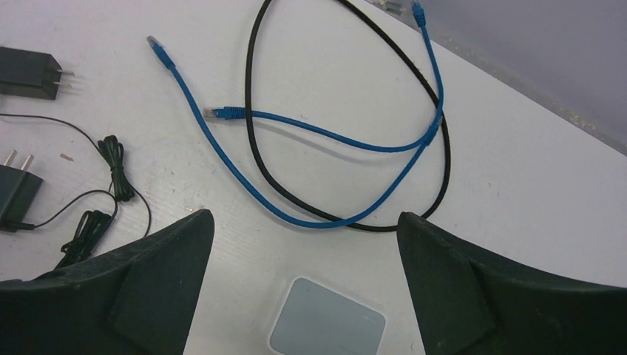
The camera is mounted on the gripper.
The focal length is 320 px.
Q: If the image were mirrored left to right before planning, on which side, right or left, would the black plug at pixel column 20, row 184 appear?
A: Right
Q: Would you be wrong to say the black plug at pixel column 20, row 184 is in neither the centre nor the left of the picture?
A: Yes
